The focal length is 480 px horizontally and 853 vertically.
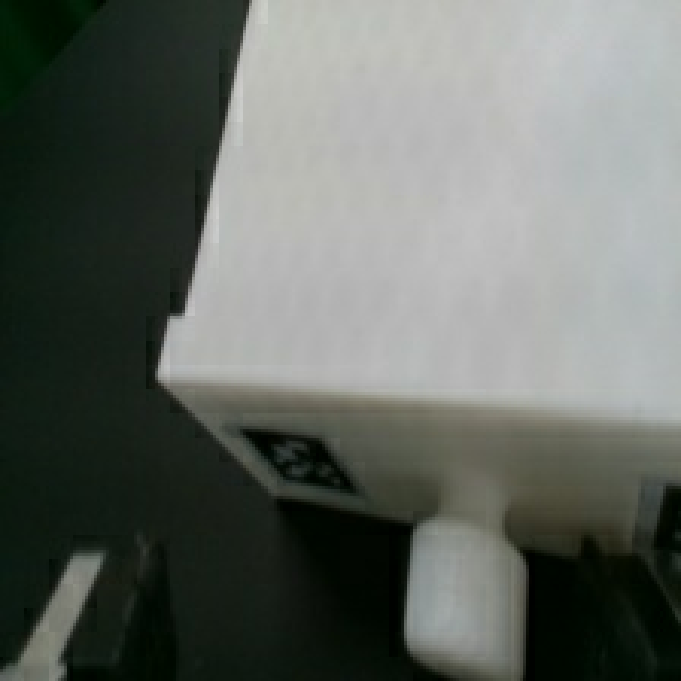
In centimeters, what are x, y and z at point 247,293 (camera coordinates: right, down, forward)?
(-1.8, -0.4, 8.8)

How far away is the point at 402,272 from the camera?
76mm

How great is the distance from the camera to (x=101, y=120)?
0.695 feet

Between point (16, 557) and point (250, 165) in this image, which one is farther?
point (16, 557)

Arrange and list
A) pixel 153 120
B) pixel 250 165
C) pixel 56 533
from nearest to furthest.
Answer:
pixel 250 165
pixel 56 533
pixel 153 120

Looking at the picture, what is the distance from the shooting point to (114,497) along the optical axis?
0.149 metres

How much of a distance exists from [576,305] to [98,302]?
0.549ft

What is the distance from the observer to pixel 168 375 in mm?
91

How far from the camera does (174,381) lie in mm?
90

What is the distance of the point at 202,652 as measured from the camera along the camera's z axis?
4.81 inches

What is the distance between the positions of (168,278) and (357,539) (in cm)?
9.1

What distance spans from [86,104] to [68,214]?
3.6cm

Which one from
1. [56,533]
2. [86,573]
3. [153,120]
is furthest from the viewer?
[153,120]

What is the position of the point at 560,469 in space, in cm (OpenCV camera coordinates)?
(3.2, 1.1, 7.1)

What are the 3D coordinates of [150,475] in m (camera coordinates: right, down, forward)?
(-0.059, 0.024, 0.145)

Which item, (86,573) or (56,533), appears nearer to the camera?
(86,573)

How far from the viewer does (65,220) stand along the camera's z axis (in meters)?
0.203

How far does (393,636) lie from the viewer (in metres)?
0.104

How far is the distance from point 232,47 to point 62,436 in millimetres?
100

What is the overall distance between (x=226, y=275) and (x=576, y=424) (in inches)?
2.42

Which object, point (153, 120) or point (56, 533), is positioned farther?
point (153, 120)

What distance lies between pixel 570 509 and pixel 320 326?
1.73 inches

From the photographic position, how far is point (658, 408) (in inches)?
2.22
